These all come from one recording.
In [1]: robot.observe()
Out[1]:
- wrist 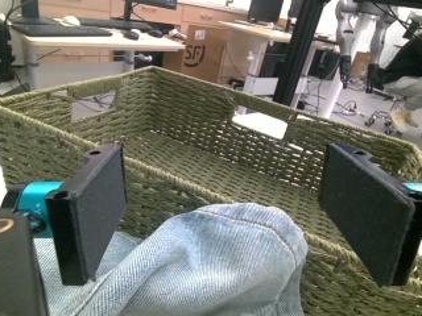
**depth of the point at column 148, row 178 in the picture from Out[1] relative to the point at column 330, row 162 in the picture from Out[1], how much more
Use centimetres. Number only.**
9.2

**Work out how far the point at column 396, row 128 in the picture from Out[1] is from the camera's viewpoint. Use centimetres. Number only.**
287.9

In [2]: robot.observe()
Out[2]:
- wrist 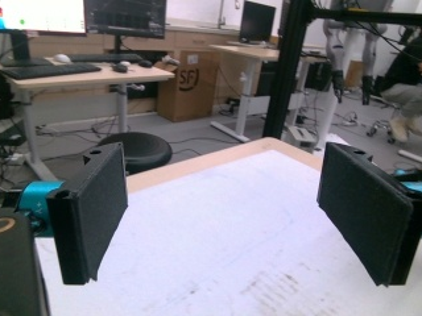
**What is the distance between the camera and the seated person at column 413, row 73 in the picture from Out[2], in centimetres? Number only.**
262.8

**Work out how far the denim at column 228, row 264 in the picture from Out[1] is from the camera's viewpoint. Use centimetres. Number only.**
14.0

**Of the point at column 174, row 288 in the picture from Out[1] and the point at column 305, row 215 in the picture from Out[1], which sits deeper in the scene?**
point at column 305, row 215 in the picture from Out[1]

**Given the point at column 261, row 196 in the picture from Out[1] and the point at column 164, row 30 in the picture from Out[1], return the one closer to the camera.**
point at column 261, row 196 in the picture from Out[1]

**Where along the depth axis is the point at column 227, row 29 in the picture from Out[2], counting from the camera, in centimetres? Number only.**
316.0

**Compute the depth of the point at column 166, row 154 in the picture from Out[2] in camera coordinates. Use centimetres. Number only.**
116.1

